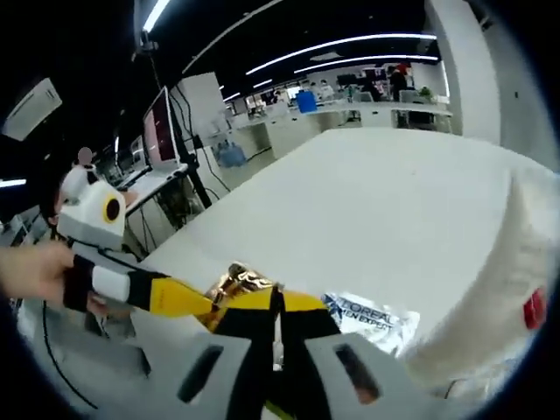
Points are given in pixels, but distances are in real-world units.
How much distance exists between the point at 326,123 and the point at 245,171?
1.59 m

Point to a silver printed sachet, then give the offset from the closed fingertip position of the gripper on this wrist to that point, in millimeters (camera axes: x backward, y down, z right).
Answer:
(367, 318), offset (-25, 60, 82)

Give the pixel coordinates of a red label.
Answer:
(535, 310)

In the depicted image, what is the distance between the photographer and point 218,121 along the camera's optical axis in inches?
141.70

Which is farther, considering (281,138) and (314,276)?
(281,138)

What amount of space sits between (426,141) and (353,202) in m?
0.56

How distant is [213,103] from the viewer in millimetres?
3713

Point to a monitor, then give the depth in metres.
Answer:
[163,127], 0.424 metres

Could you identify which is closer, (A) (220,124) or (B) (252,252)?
(B) (252,252)

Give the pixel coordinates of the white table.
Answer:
(377, 202)

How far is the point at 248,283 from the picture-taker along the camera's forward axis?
0.13 m

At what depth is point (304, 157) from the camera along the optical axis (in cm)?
64.5

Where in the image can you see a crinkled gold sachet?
[234, 285]

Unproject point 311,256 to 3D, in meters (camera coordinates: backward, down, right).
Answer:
(-0.257, 0.069, 0.048)

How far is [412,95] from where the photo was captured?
6.906 feet

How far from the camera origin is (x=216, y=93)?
372.8 centimetres

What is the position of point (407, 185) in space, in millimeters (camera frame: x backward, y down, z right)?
(-332, -53, 284)

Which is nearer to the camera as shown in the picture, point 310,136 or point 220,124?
point 310,136

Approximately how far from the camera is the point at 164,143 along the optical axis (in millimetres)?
450

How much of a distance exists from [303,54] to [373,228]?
553.1 cm

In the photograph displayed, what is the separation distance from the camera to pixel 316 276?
225 mm

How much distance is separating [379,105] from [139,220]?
126.69 inches
